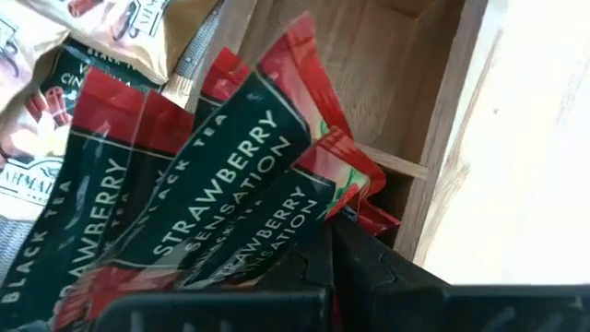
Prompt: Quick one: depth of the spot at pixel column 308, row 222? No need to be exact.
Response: 9 centimetres

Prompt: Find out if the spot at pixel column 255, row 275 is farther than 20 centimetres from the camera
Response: No

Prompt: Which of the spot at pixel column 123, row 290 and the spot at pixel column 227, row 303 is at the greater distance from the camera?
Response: The spot at pixel column 123, row 290

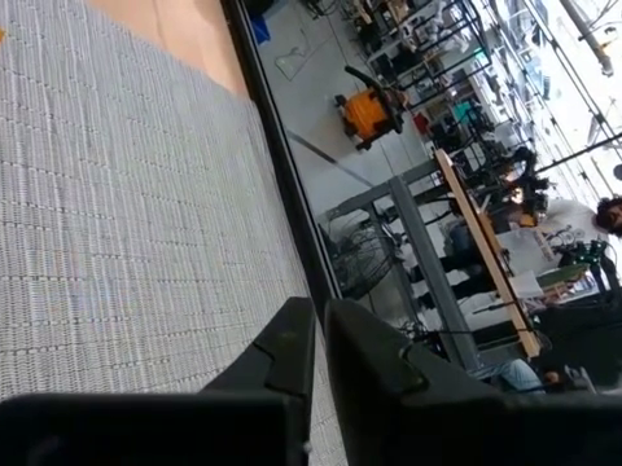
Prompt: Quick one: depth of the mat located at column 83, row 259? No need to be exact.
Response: 19 centimetres

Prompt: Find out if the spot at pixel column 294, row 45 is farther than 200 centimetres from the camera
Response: Yes

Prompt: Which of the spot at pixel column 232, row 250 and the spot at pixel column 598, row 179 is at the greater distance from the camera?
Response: The spot at pixel column 598, row 179

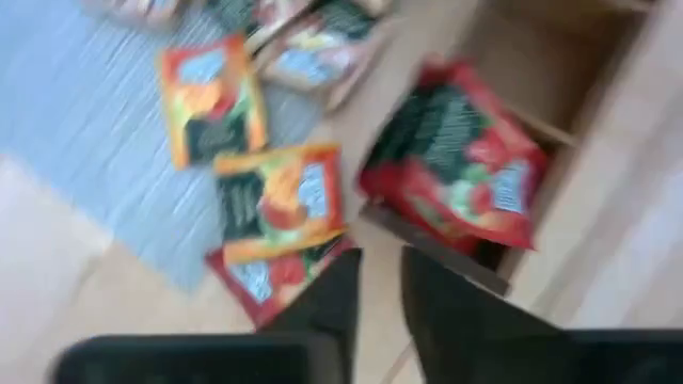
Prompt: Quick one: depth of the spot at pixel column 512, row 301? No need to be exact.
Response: 21 centimetres

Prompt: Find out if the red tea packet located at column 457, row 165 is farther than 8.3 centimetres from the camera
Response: Yes

